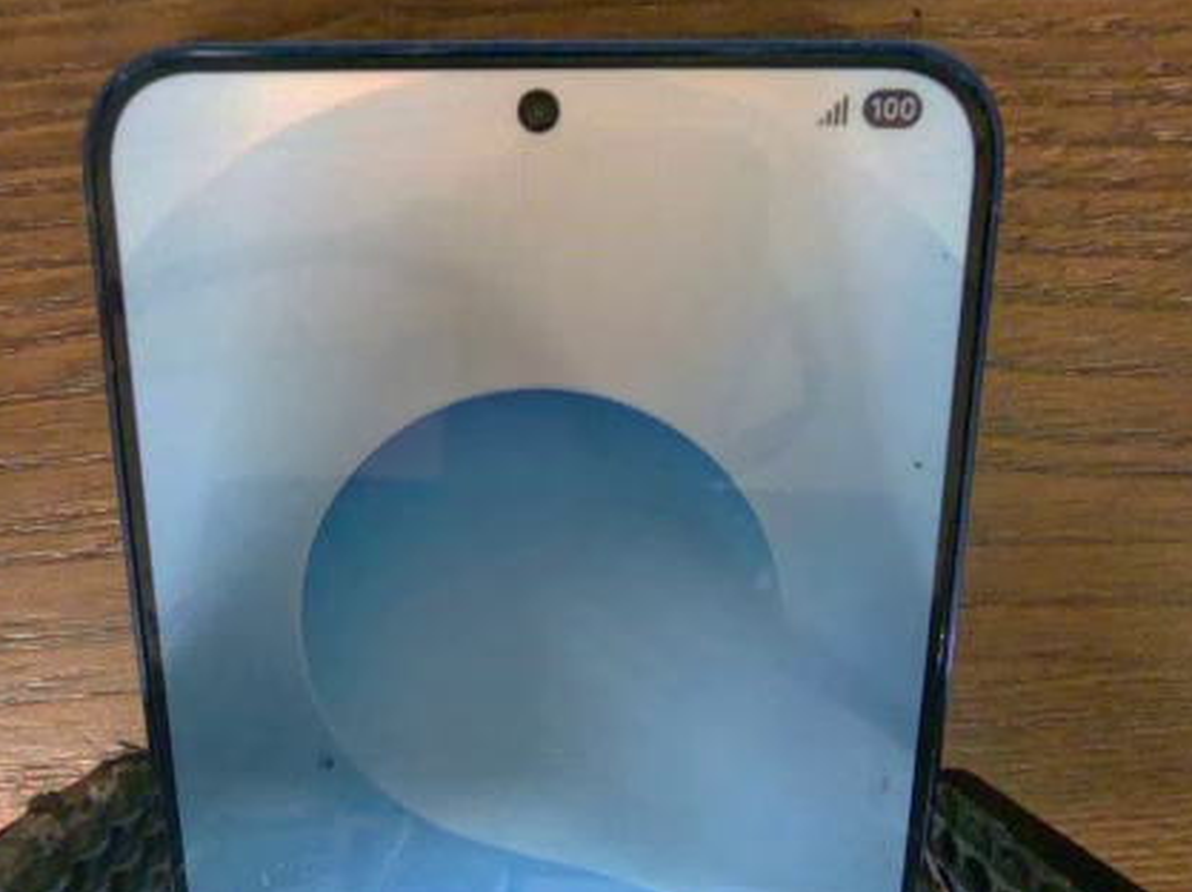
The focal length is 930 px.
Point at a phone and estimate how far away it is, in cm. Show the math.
Location: (547, 295)
Opposite edges: (127, 521), (961, 521)
Size in pixels = 961 − 127 = 834 px
True size ≈ 7.1 cm
Distance from the camera = focal length × true size / size in pixels = 930 × 7.1 / 834 = 7.9 cm
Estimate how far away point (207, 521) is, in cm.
7.9
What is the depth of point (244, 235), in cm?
7.4
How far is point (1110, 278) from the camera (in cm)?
8.9
